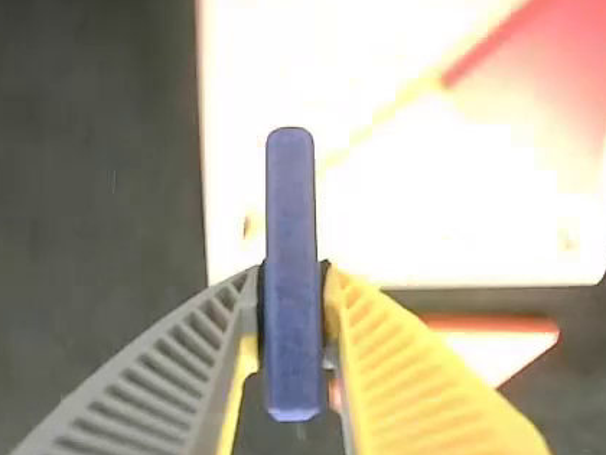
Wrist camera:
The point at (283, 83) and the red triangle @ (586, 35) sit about 0.086 meters from each other.
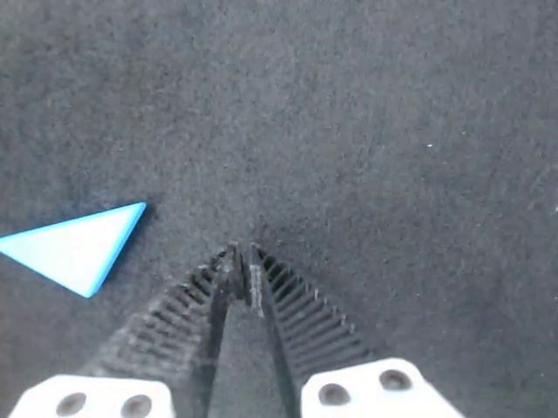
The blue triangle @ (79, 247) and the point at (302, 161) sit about 0.075 meters from each other.
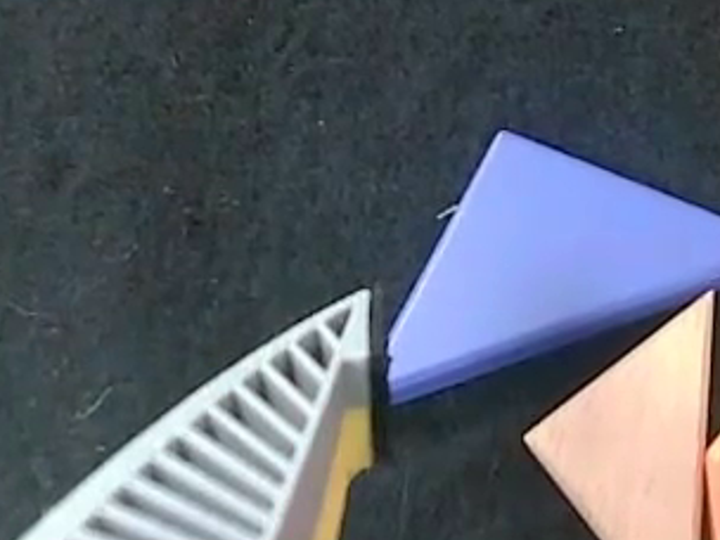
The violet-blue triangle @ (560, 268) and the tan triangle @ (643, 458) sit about 0.034 meters from each other.
